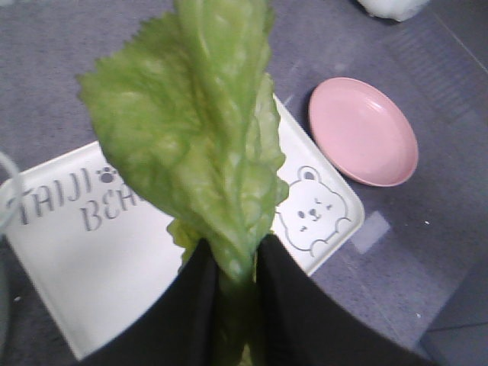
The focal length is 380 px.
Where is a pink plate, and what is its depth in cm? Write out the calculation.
Location: (361, 131)
Edges: (317, 87), (407, 178)
Size in pixels = sqrt((407 - 317)^2 + (178 - 87)^2) = 128 px
True size: about 19.4 cm
Depth = focal length * true size / size in pixels = 380 * 19.4 / 128 = 57.6 cm
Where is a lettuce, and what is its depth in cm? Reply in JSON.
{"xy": [180, 103], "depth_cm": 11.1}
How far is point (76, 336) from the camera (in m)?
0.333
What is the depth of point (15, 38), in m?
0.469
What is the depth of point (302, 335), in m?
0.067
